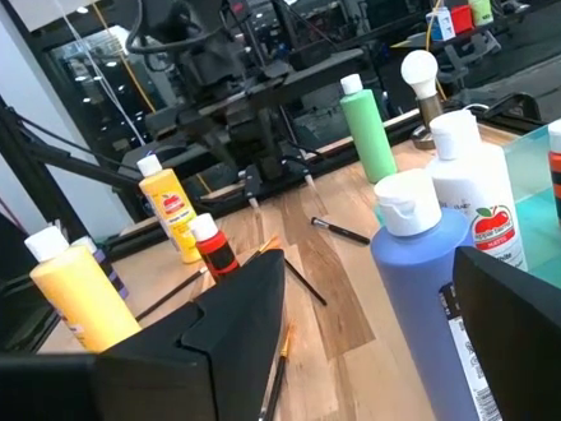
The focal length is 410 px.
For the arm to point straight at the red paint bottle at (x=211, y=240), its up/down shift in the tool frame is 157 millimeters down.
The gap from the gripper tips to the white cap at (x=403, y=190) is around 86 millimeters.
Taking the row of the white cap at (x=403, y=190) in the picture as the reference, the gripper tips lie below it.
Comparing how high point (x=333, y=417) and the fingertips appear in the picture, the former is lower.
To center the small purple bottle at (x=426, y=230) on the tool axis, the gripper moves 31 millimeters to the right and 29 millimeters down.
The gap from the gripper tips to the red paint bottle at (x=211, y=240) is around 387 millimeters.
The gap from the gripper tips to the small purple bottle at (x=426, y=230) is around 90 millimeters.
